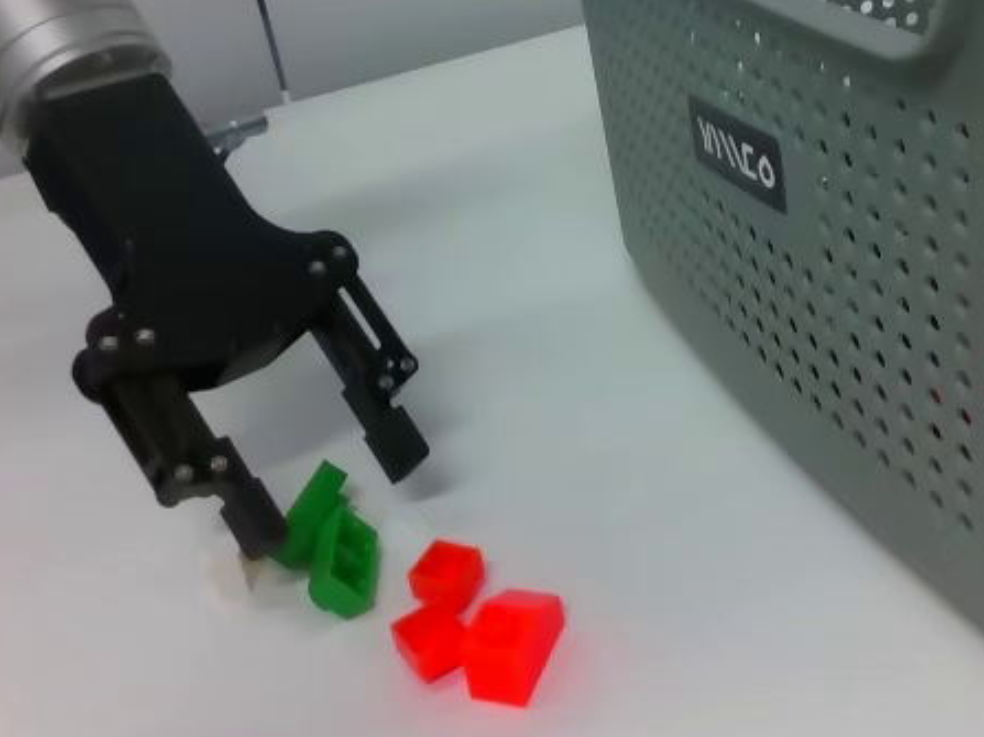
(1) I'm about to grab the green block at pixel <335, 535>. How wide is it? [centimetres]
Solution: Close to 2.0 centimetres.
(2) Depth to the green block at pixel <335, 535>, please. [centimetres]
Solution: 39.0 centimetres, roughly.
